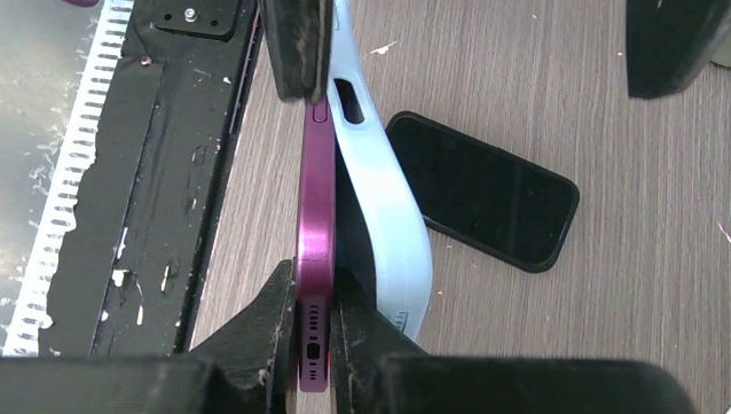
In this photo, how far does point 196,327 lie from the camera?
355 millimetres

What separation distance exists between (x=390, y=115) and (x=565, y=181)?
0.139 m

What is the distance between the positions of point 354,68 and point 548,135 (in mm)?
298

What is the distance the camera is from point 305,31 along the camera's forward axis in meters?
0.085

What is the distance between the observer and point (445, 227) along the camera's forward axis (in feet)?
1.204

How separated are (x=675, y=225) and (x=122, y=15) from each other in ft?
1.540

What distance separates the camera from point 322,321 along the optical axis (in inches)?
4.19

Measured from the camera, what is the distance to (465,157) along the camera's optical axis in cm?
37.9

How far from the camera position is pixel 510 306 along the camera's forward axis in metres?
0.366

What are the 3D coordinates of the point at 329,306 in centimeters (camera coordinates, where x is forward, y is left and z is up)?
(10.5, 0.8, -2.1)

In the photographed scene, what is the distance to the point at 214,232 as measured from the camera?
375 millimetres

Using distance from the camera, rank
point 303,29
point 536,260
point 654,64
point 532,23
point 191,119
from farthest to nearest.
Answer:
point 532,23 > point 191,119 > point 536,260 > point 654,64 > point 303,29

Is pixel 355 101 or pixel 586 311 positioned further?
pixel 586 311

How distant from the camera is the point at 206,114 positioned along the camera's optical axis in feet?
1.279

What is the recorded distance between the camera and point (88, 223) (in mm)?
365

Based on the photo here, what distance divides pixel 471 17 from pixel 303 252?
1.216ft

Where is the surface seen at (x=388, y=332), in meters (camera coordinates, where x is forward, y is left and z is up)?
(0.093, -0.004, -0.023)

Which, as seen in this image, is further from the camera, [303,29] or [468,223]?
[468,223]

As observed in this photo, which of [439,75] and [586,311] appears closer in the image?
[586,311]

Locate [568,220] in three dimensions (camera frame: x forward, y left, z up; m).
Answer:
(0.370, -0.146, -0.010)

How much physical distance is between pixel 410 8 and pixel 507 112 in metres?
0.118

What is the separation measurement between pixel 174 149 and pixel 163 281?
0.341 feet

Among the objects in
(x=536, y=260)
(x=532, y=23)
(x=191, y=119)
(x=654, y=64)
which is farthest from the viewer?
(x=532, y=23)
